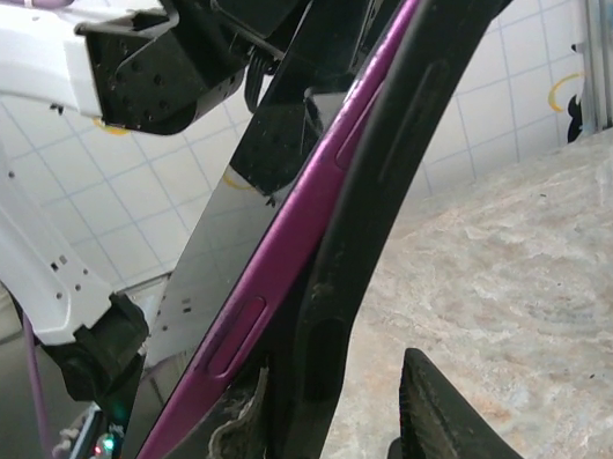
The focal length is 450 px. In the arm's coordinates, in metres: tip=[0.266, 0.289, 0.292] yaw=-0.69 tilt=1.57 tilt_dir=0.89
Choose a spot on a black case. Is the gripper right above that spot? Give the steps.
Black case: at (418, 104)
Going straight down, the gripper lands at: (339, 374)
Gap right in the image ≈ 0.029 m
Gap up in the image ≈ -0.001 m
Image right, in the arm's axes = (cos(yaw), sin(yaw)) = (cos(-0.69), sin(-0.69)) = (0.771, -0.637)
Image up, in the arm's axes = (-sin(yaw), cos(yaw)) = (0.637, 0.771)
Move = gap right × image right + gap up × image up = 0.029 × (0.771, -0.637) + (-0.001) × (0.637, 0.771) = (0.022, -0.019) m
New position = tip + move = (0.266, 0.289) + (0.022, -0.019) = (0.288, 0.270) m
Length of the move = √(0.022² + (-0.019)²) = 0.029 m
Lined up (within 0.02 m)? 0.029 ≥ 0.02, so no
